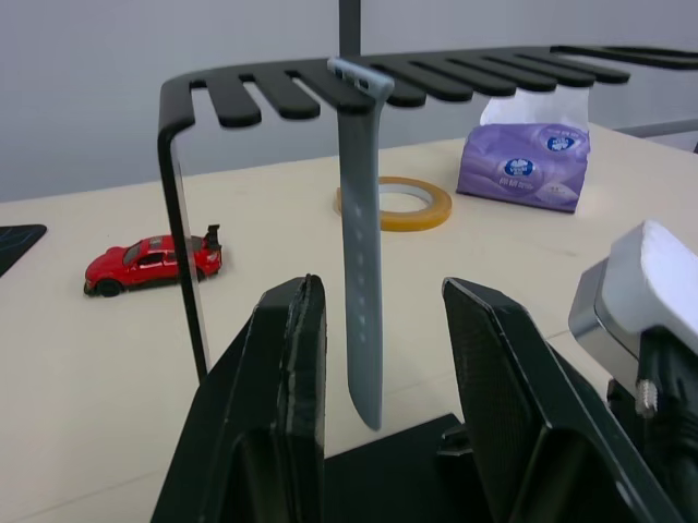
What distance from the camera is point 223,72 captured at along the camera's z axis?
3.83 inches

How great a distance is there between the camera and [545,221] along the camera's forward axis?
1.450ft

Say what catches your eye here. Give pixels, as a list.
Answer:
- stand [219,98]

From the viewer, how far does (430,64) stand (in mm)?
102

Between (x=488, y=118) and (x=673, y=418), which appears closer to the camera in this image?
(x=673, y=418)

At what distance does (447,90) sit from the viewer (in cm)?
8.6

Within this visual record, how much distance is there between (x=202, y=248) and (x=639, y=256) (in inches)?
11.86

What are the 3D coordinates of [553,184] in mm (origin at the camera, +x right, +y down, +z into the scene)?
(207, -77, 434)

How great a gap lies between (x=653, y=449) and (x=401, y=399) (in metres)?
0.152

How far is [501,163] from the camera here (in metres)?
0.455

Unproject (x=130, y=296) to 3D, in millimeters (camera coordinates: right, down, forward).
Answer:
(-168, 28, 329)

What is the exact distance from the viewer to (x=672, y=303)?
0.111 meters

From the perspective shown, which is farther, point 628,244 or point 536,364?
point 628,244

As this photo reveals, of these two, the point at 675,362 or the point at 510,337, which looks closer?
the point at 510,337

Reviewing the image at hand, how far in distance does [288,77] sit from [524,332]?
0.069 m

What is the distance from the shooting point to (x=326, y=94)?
8.4cm

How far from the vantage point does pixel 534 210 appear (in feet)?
1.526

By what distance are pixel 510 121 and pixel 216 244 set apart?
35.1 cm
